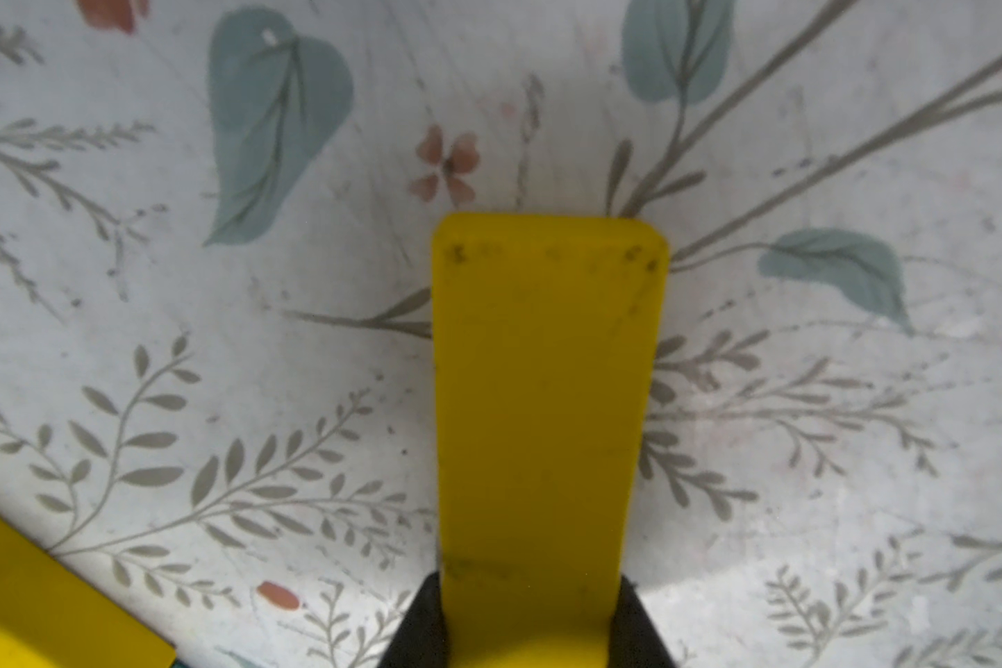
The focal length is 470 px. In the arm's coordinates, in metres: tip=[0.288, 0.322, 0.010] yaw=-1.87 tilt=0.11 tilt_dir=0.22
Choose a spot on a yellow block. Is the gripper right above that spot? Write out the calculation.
Yellow block: pixel (4, 635)
Going straight down, the gripper lands at: (536, 600)
Gap right in the image ≈ -0.099 m
Gap up in the image ≈ 0.000 m
Image right, in the arm's axes = (cos(yaw), sin(yaw)) = (cos(-1.87), sin(-1.87)) = (-0.295, -0.956)
Image up, in the arm's axes = (-sin(yaw), cos(yaw)) = (0.956, -0.295)
Move = gap right × image right + gap up × image up = -0.099 × (-0.295, -0.956) + 0.000 × (0.956, -0.295) = (0.029, 0.095) m
Goal = tip + move = (0.288, 0.322) + (0.029, 0.095) = (0.317, 0.417) m
Length of the move = √(0.029² + 0.095²) = 0.099 m
Lined up (within 0.02 m)? 0.099 ≥ 0.02, so no
